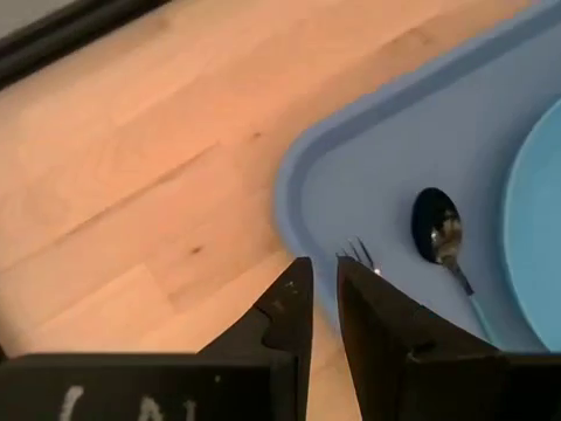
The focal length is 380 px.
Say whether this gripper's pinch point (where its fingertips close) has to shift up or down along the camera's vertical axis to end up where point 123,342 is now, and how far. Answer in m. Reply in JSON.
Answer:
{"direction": "down", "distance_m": 0.074}

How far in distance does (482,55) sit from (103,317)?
0.35 meters

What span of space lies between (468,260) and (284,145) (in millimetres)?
170

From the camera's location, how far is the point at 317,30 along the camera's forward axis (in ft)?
0.98

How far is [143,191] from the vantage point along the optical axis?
28.1cm

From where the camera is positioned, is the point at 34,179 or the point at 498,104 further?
the point at 498,104

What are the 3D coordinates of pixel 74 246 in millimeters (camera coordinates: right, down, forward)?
(-148, 26, 274)

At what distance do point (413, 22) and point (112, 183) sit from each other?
0.27 m

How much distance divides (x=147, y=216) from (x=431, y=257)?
21.1 cm

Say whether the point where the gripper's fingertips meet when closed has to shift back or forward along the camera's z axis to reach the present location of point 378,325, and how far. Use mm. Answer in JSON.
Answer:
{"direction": "back", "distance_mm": 39}

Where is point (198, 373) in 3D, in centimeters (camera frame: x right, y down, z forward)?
(-0.7, 1.5, 3.4)

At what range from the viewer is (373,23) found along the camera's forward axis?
30.4 cm

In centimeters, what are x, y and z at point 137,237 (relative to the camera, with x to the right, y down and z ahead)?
(-10.4, 2.0, 27.8)

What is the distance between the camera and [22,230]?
27.2 cm

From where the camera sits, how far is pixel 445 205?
273mm

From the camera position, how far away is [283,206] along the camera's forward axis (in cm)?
27.2

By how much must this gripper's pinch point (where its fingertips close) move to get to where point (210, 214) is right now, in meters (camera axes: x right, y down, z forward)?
(-0.065, -0.017, 0.174)

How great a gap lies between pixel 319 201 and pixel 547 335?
207 millimetres

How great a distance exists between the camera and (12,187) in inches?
10.78

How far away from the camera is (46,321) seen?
0.881 feet

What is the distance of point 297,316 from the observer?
0.228 ft

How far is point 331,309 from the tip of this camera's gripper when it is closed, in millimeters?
176

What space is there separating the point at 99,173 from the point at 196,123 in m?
0.08
